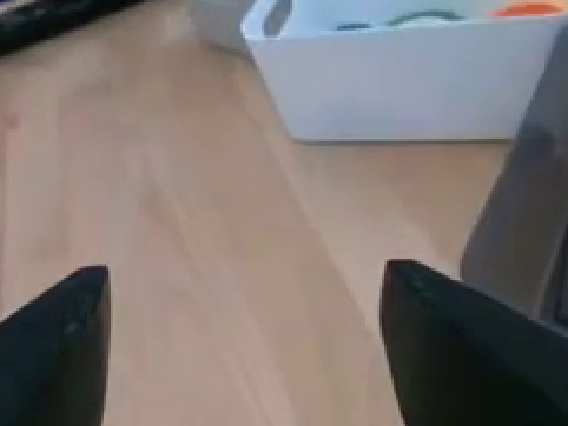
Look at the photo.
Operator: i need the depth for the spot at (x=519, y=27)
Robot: Roughly 39 centimetres
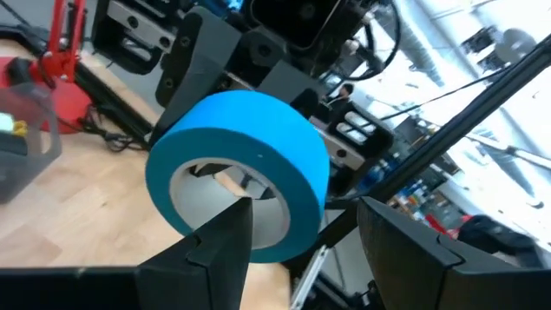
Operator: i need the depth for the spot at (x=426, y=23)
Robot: Roughly 342 centimetres
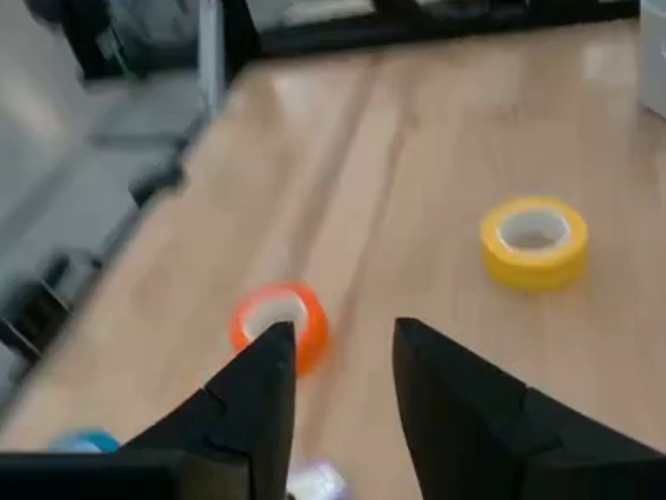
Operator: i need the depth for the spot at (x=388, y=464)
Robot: Roughly 29 centimetres
